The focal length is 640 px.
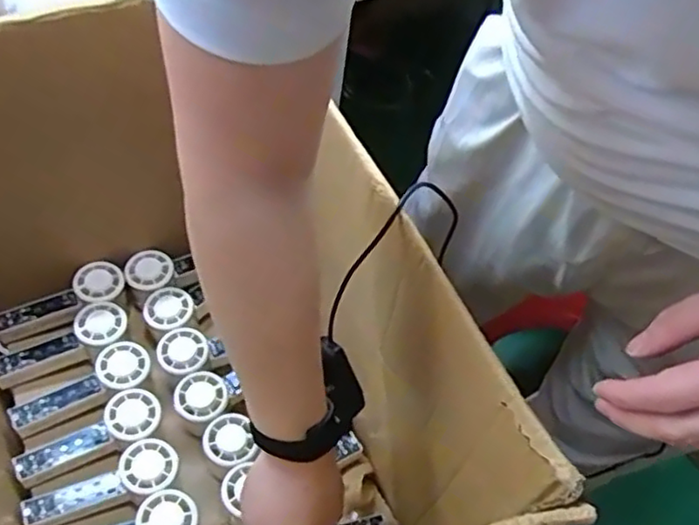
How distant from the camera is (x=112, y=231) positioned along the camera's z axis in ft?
2.282

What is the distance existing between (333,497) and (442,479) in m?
0.089

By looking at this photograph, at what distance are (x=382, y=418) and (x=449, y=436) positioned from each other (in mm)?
136

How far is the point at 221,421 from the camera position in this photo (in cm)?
64.7

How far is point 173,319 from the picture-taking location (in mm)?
720

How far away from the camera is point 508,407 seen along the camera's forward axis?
370 millimetres

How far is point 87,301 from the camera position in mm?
713

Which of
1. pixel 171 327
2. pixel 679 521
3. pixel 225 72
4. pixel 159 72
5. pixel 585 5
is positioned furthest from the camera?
pixel 679 521

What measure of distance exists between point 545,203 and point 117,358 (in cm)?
45.3

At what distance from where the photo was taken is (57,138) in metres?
0.569

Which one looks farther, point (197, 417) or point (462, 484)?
point (197, 417)

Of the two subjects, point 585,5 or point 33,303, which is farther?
point 33,303

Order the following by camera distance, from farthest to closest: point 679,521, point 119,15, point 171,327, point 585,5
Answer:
point 679,521 → point 171,327 → point 119,15 → point 585,5

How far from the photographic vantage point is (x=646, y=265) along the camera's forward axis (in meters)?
0.504

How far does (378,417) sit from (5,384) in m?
0.412

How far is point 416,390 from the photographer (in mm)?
507

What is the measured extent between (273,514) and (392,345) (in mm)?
164

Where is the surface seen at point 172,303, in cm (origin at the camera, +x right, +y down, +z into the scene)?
(-20.7, 4.9, 73.2)

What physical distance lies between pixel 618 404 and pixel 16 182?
1.643 ft

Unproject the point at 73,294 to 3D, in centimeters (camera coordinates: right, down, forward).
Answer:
(-32.4, 3.9, 72.9)

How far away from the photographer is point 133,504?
0.624 meters

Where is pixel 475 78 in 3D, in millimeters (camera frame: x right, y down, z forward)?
(104, -153, 576)

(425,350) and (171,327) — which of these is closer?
(425,350)
